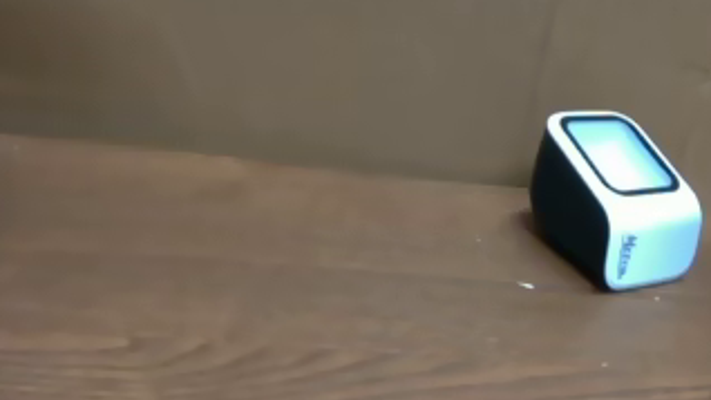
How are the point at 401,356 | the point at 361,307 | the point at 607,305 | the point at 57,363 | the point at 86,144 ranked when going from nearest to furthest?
the point at 57,363 → the point at 401,356 → the point at 361,307 → the point at 607,305 → the point at 86,144

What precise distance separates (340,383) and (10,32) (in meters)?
0.41

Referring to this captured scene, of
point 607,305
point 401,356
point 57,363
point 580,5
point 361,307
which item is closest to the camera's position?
point 57,363

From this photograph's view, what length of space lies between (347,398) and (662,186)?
0.918 ft

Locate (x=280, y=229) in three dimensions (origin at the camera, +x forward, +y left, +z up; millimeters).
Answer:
(521, 50, -21)

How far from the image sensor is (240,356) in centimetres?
38.9

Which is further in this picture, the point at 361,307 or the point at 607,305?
the point at 607,305

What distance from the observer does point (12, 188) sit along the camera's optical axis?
53.6 centimetres

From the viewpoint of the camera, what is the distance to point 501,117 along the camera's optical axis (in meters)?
0.61

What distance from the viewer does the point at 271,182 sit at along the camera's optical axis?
1.938 ft

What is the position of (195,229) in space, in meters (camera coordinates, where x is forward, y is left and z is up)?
(0.509, 0.105, -0.021)

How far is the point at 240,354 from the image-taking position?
1.282 feet

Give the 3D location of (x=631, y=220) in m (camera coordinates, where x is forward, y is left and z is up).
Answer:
(0.467, -0.184, -0.013)

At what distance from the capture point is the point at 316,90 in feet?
2.01

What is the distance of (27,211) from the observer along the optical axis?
20.04 inches

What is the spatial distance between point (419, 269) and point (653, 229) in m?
0.16

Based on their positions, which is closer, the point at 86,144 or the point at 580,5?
the point at 580,5

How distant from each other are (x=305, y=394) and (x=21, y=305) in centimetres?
16.6

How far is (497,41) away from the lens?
58.8cm

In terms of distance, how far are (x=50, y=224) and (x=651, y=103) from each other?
0.47 metres

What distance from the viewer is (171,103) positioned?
62.3 centimetres

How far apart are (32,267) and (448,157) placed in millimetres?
331

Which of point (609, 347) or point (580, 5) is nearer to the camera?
point (609, 347)
